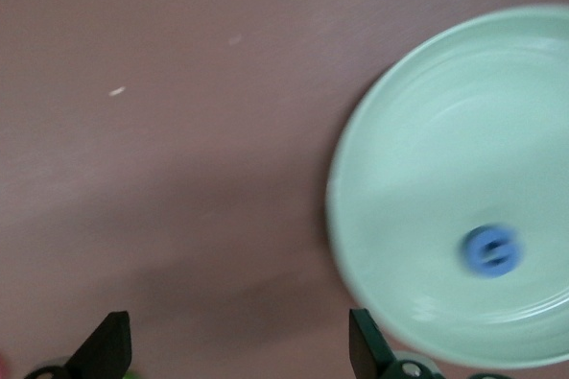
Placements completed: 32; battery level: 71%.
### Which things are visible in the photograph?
A pale green plate with a small blue object on it rests on a brownish surface, with black gripper fingers at the lower edge.

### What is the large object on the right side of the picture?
It is a round, pale green plate.

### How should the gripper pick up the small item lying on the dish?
It should close its fingers gently around the sides of the item and lift it straight up without pressing on the dish.

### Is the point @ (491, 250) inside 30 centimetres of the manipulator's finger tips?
Yep.

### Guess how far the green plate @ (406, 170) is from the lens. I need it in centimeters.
Roughly 22.2 centimetres.

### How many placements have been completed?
A total of 32 placements have been completed.

